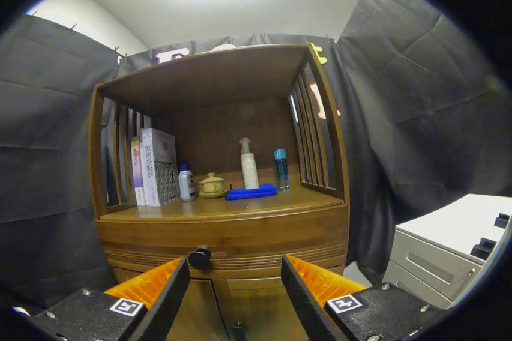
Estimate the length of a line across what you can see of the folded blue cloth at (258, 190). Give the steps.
True size ≈ 13.8 cm
Edges: (226, 195), (277, 188)
Size in the image = √((277 - 226)² + (195 - 188)²) = 51 px
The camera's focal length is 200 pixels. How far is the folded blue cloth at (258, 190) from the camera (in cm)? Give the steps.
Depth = focal length × true size / size in the image = 200 × 13.8 / 51 = 54.1 cm
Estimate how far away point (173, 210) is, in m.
0.442
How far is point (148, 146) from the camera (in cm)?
51.5
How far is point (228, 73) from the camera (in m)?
0.446
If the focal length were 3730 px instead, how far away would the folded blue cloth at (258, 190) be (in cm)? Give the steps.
Depth = focal length × true size / size in the image = 3730 × 13.8 / 51 = 1009.3 cm
